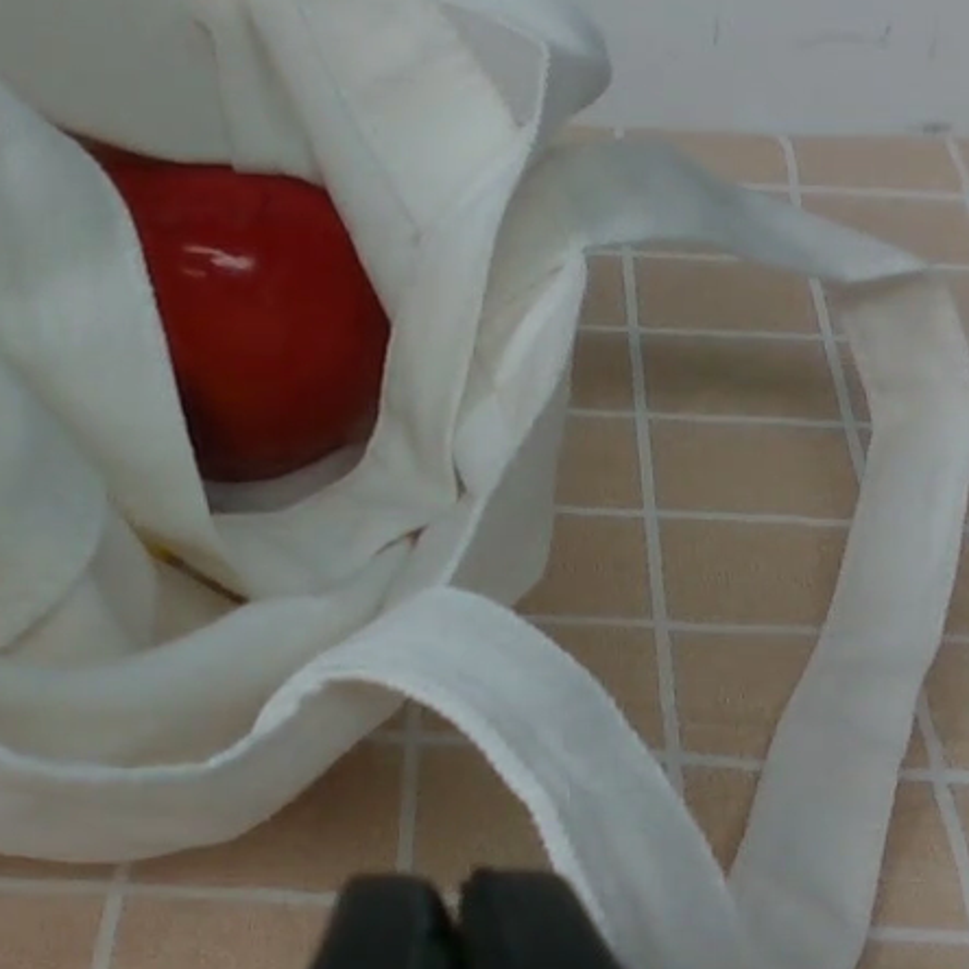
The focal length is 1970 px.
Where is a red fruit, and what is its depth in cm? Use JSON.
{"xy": [258, 308], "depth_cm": 39.1}
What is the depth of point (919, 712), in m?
0.39
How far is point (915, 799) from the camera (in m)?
0.37
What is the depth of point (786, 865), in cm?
35.2
